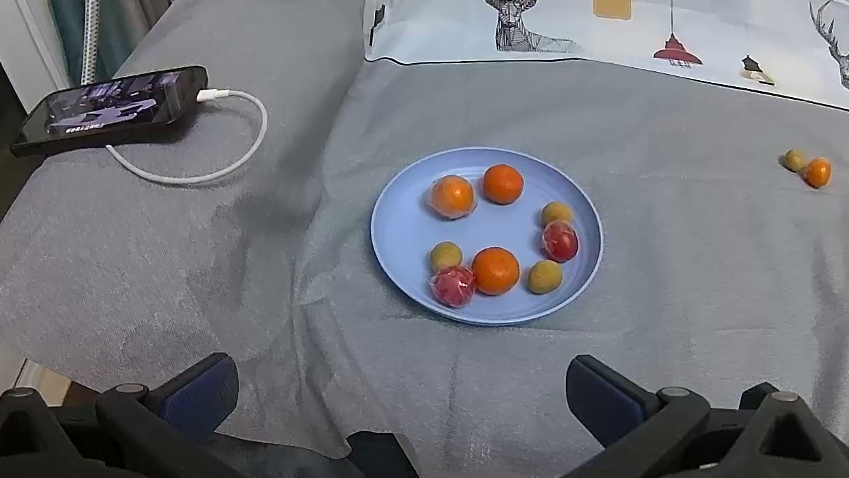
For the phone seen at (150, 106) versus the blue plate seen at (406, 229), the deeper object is the blue plate.
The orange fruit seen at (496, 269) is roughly 3.5 centimetres across.
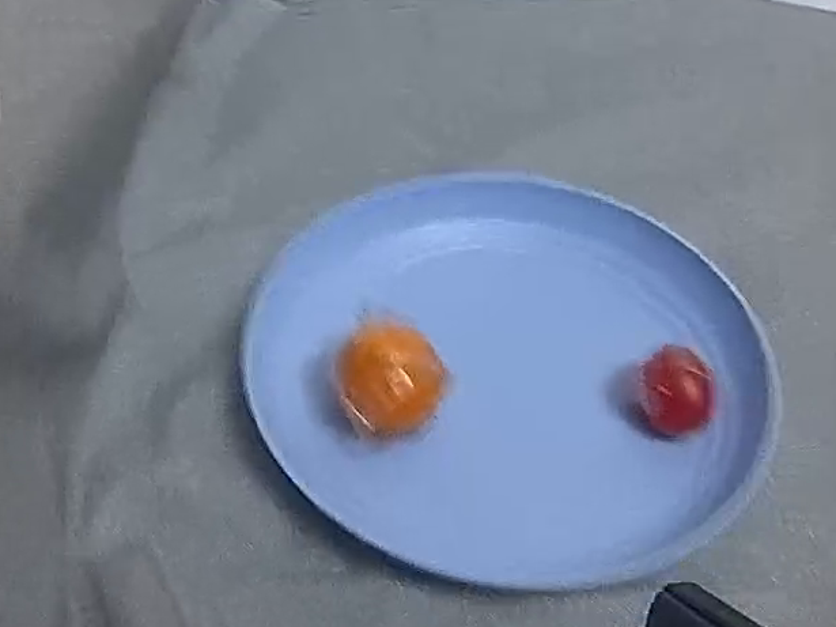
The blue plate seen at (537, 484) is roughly 20.0 centimetres across.
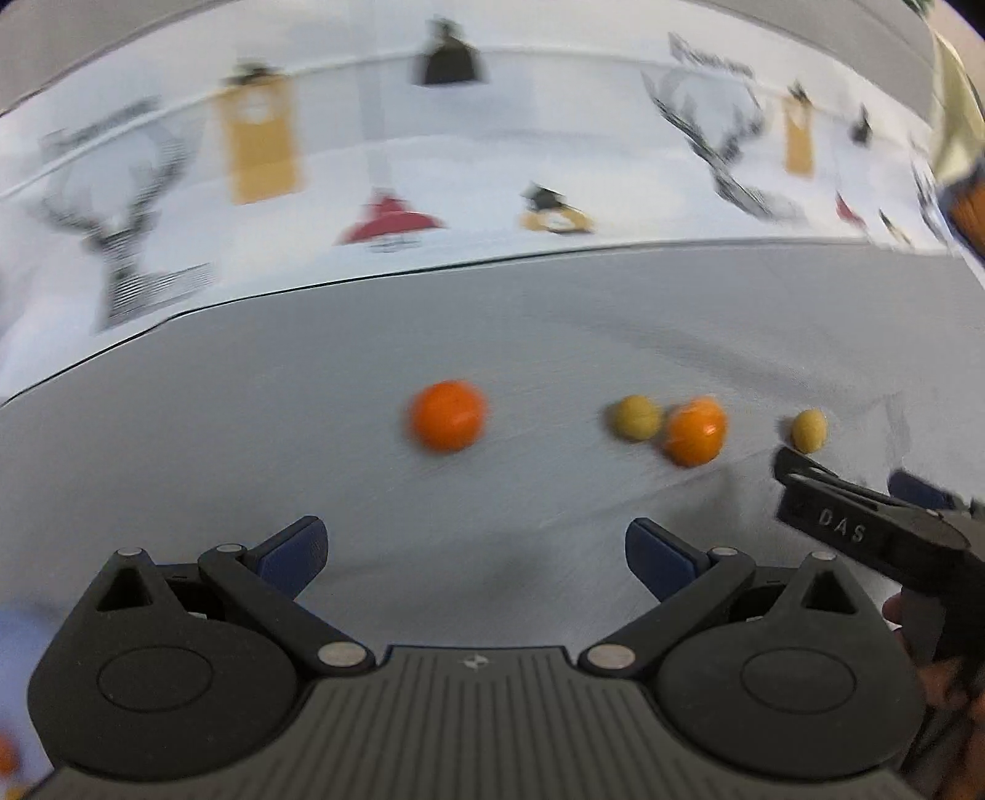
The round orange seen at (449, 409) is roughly 3.8 centimetres across.
